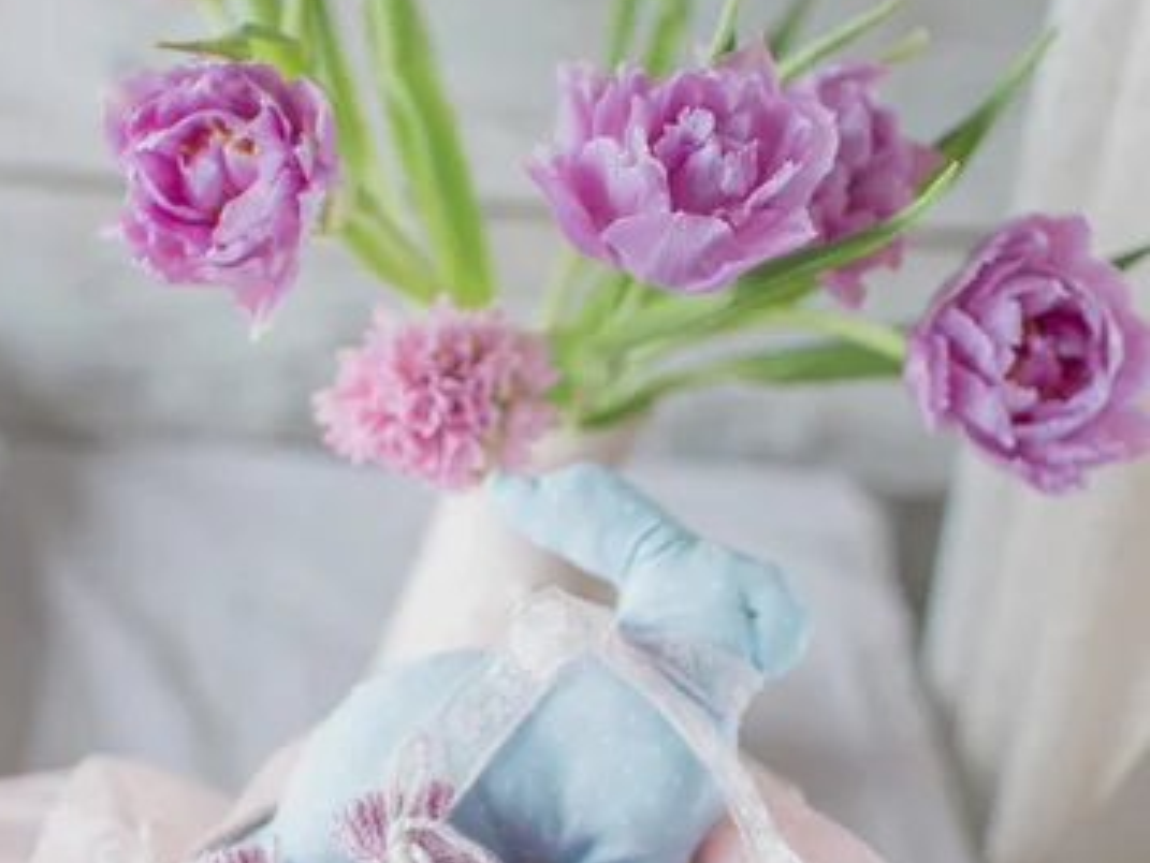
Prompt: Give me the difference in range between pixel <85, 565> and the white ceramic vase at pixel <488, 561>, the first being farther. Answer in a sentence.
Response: Pixel <85, 565> is 22.5 cm farther back.

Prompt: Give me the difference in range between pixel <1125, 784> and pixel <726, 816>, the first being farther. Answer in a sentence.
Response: Pixel <1125, 784> is 16.5 cm farther back.

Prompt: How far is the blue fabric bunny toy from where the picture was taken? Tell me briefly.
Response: 78.2 cm from the camera.

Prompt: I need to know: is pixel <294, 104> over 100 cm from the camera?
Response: nope

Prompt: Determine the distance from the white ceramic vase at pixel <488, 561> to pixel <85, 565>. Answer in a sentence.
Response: It's about 26.8 cm.

